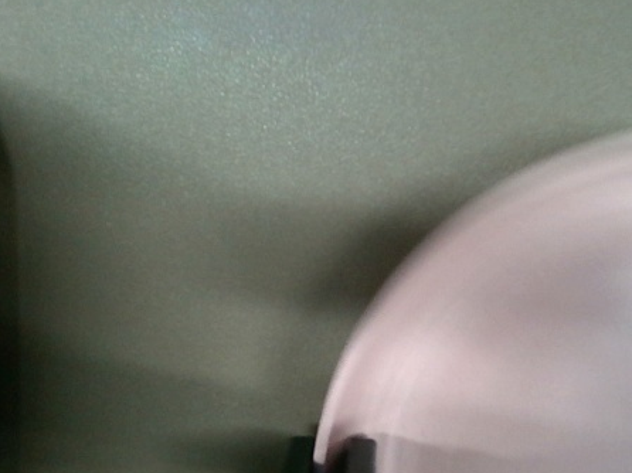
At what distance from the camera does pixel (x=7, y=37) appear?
165 millimetres
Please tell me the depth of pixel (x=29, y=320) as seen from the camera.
174 millimetres
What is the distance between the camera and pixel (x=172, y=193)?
163 millimetres
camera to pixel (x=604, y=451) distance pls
148 millimetres
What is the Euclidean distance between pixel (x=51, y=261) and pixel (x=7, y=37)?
63 millimetres
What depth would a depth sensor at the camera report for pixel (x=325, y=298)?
160 millimetres
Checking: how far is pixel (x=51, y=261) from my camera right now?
171 millimetres
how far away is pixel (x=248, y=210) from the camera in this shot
161 millimetres
